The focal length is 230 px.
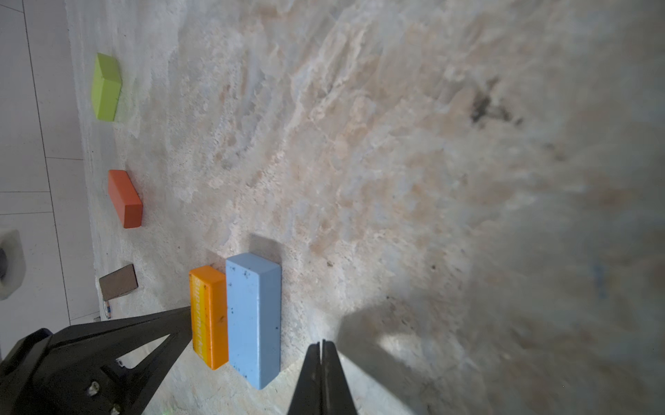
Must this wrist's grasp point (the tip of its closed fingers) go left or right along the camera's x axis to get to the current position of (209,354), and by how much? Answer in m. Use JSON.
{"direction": "left", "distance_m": 0.071}

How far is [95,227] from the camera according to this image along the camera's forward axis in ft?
1.382

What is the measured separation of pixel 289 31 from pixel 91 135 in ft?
1.401

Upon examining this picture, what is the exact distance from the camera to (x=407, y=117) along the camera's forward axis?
0.074 metres

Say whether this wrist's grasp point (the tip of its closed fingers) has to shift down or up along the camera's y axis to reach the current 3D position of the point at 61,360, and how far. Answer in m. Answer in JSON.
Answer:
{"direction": "down", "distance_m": 0.020}

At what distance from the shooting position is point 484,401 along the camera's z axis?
7.0 cm

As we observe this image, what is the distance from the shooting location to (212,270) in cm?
15.9

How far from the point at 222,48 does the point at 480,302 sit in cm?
16.3

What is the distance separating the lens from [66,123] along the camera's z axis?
0.438 metres

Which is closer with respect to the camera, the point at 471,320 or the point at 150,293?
the point at 471,320

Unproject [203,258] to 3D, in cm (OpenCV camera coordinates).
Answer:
(-8.6, 2.4, 17.3)

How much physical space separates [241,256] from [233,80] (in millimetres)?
90

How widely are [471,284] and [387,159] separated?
0.044 m

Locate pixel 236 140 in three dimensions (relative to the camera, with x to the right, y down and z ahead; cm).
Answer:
(-4.7, -4.4, 13.1)

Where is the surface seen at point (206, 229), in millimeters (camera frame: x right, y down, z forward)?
(-80, 4, 165)

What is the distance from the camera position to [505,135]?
0.196ft

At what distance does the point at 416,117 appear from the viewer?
0.237 ft

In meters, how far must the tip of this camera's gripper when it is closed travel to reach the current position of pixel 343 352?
0.013

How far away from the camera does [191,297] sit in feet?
0.518

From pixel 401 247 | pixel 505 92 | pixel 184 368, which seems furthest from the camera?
pixel 184 368

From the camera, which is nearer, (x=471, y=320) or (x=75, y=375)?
(x=471, y=320)

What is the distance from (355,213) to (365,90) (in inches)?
1.62

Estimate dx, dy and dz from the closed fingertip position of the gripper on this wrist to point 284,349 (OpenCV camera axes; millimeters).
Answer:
(-18, 12, 31)

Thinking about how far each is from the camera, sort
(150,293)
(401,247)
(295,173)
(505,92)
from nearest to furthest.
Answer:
(505,92), (401,247), (295,173), (150,293)

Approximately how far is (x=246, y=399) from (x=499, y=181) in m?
0.182

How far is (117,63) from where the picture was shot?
0.793 feet
